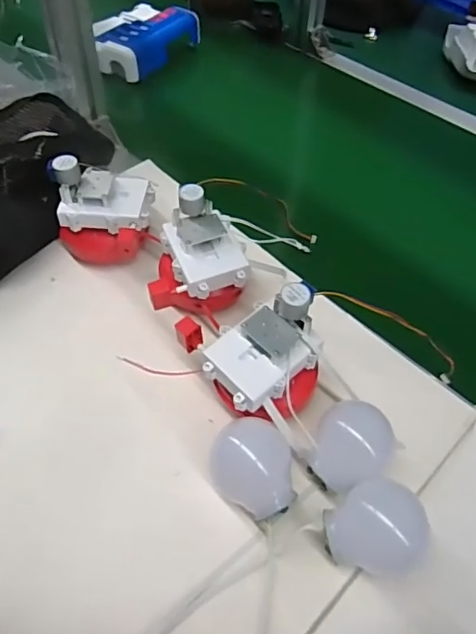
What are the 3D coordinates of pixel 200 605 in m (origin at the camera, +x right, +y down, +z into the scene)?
(-0.025, 0.193, 0.384)

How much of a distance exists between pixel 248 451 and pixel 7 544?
18.7 cm

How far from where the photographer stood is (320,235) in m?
1.070

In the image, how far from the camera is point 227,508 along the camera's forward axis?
1.374 ft

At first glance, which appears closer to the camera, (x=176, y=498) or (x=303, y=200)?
(x=176, y=498)

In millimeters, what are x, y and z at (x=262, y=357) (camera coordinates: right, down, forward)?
(20, 29, 416)

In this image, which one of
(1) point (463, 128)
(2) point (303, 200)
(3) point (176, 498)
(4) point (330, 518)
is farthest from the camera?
(2) point (303, 200)

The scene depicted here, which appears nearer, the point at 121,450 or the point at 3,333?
the point at 121,450

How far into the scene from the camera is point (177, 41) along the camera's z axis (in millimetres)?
814

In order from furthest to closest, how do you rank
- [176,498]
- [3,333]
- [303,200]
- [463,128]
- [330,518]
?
[303,200] > [463,128] > [3,333] > [176,498] > [330,518]

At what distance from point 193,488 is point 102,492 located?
0.073 meters

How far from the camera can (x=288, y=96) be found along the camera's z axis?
0.951 m

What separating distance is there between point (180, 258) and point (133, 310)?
0.086m

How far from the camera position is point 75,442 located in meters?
0.461

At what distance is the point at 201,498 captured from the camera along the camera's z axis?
1.400 ft

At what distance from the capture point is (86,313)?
1.739 ft

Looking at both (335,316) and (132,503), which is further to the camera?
(335,316)

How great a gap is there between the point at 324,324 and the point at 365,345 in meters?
0.046

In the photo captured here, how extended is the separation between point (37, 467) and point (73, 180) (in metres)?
0.260

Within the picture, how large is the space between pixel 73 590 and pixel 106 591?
2.3cm

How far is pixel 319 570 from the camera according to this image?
0.388 m

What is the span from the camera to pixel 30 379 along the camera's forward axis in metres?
0.488

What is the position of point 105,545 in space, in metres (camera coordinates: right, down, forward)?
(-0.096, 0.165, 0.413)
